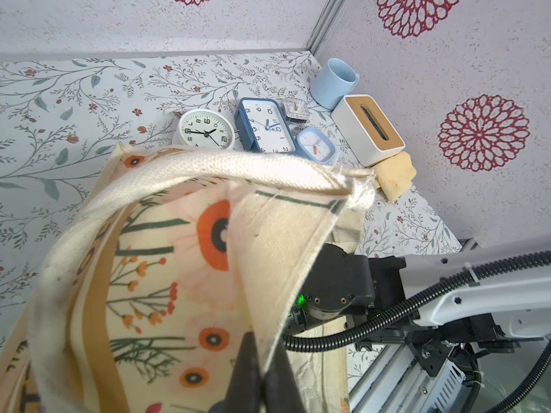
depth to the spot at (44, 109):
382 millimetres
further back: the spot at (413, 57) or the spot at (549, 57):
the spot at (413, 57)
the spot at (456, 170)/the spot at (94, 149) closer to camera:
the spot at (94, 149)
distance from camera to the spot at (466, 109):
628 millimetres
the spot at (87, 42) observed depth:
459 millimetres
